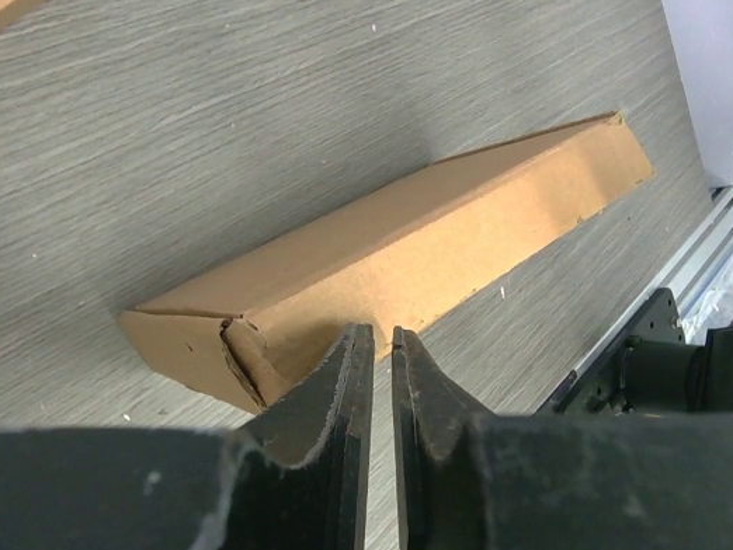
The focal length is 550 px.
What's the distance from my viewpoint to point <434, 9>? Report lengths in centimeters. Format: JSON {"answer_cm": 35.4}
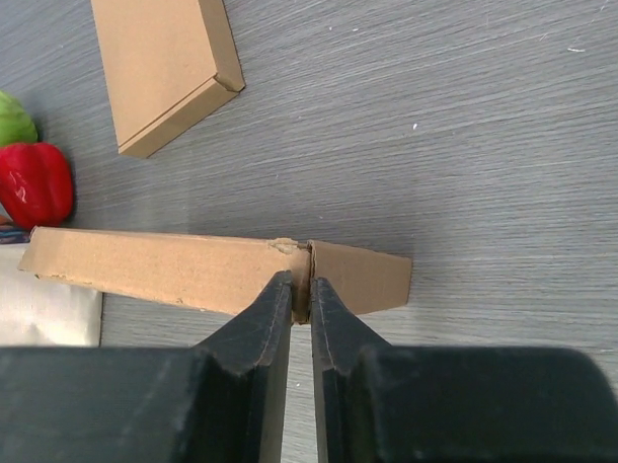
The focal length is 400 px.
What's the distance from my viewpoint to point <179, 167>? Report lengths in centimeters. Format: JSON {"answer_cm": 37.4}
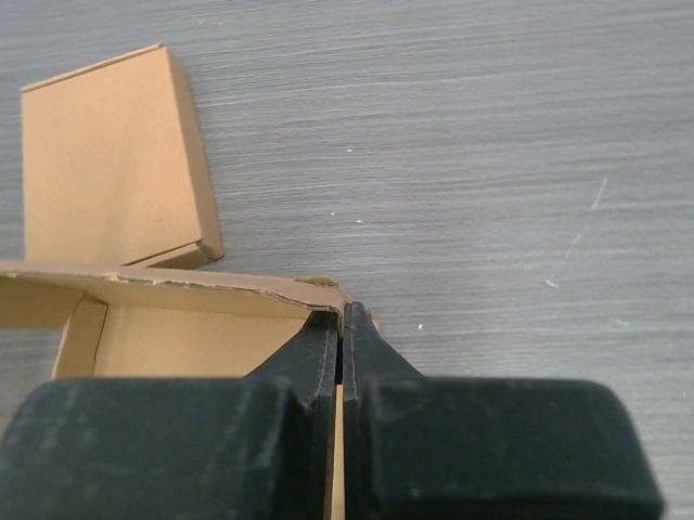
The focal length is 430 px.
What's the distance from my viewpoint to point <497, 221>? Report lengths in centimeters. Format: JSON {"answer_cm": 31.0}
